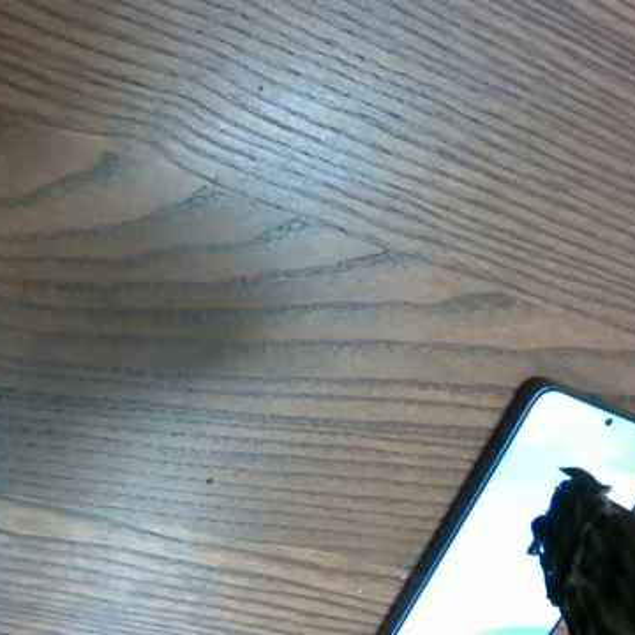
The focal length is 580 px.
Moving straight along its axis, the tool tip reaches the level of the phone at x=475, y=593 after 9.5 centimeters.
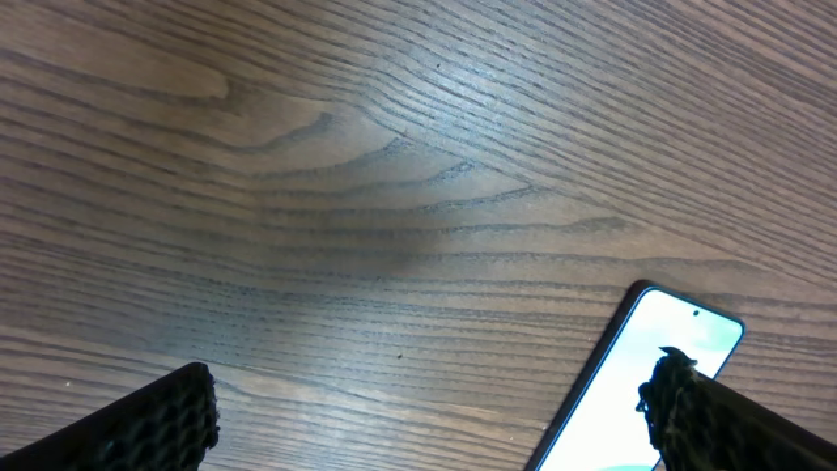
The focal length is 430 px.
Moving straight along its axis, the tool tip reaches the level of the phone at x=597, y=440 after 9.5 centimeters.
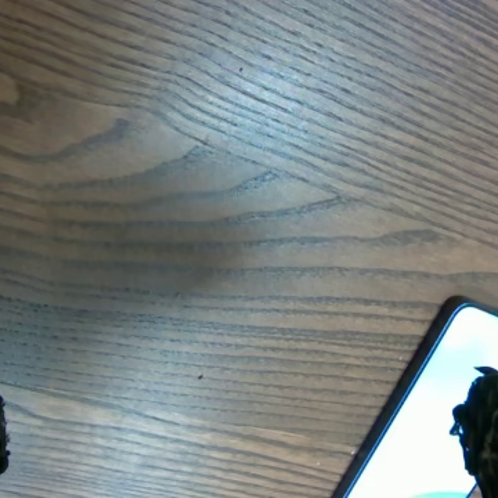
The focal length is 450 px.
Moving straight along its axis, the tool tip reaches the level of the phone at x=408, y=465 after 9.5 centimeters.
